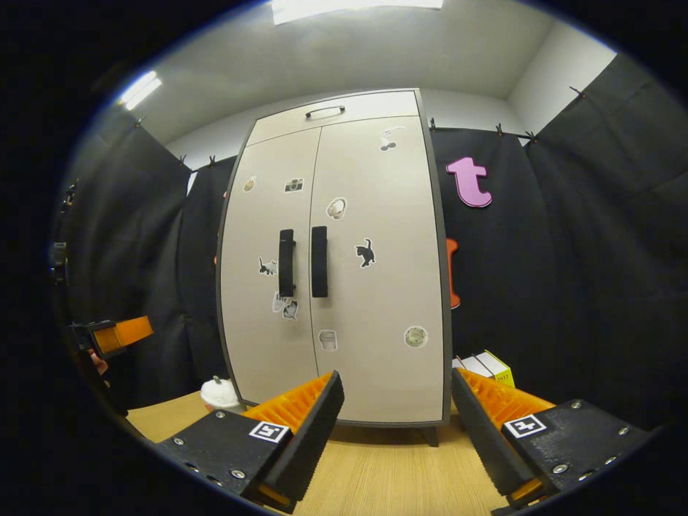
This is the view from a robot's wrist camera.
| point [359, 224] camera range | 45.2 centimetres |
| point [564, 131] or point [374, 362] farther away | Point [564, 131] |
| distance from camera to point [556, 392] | 48.6 centimetres |
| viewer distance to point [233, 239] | 53.6 centimetres |
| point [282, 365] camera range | 45.8 centimetres |
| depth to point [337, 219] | 46.6 centimetres |
